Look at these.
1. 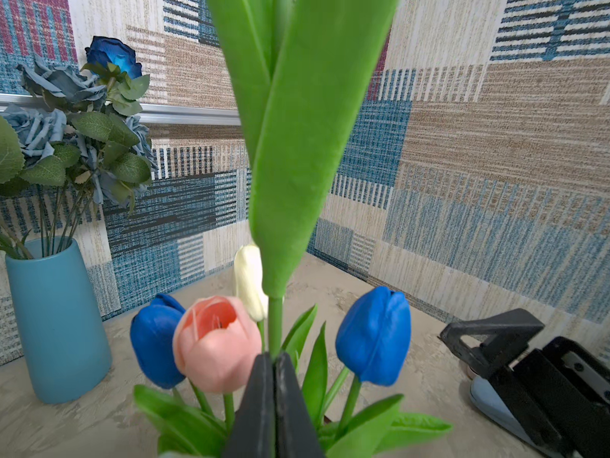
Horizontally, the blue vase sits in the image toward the left.
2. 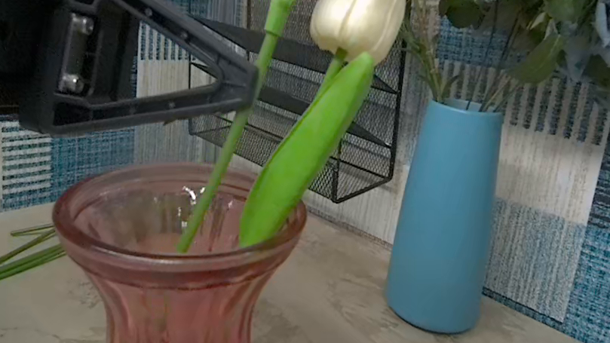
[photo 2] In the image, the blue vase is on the right.
